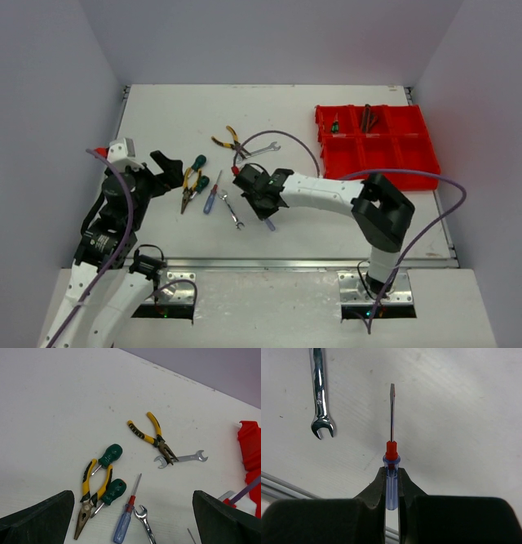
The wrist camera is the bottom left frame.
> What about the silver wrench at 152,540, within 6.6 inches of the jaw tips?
No
